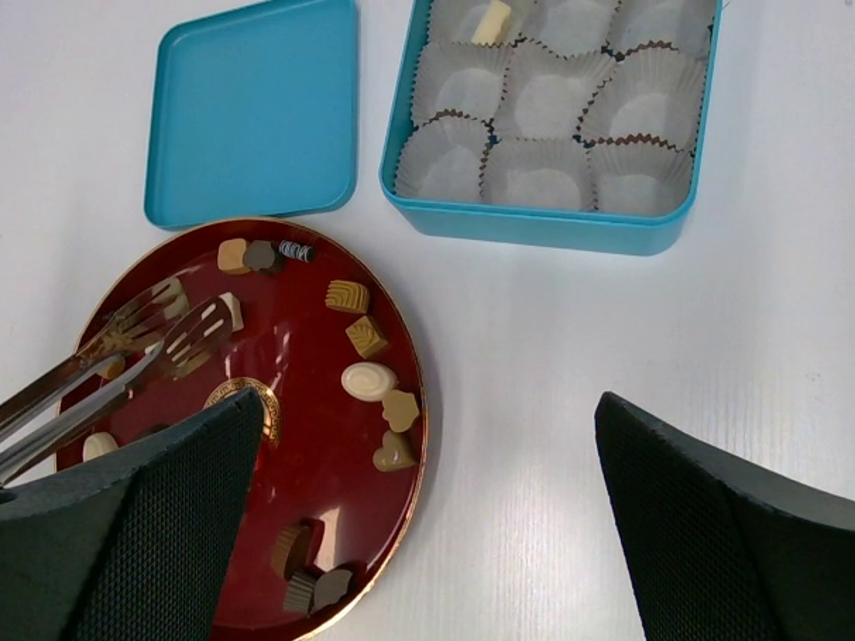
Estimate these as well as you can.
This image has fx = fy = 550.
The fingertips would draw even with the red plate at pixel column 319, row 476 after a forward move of 8.9 centimeters.
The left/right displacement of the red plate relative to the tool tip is 7.9 centimeters left.
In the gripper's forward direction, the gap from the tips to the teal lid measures 35.6 centimeters.
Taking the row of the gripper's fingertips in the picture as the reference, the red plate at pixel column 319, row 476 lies below it.
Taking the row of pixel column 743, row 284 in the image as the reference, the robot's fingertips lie below it.
